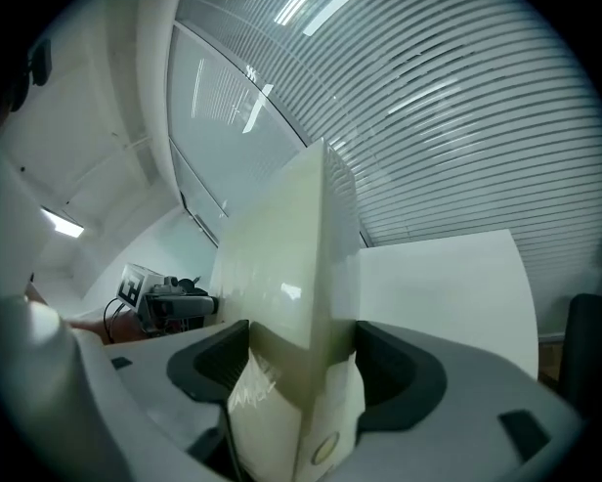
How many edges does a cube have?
A cube has 12 edges.

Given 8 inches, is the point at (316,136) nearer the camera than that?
No.

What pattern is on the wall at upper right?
It has many thin, closely spaced horizontal stripes.

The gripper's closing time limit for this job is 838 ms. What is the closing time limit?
The closing time limit is 838 ms.

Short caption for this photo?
Gripper holding a pale, glossy object

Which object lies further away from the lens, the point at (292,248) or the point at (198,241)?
point at (198,241)

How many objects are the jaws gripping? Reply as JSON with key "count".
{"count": 1}

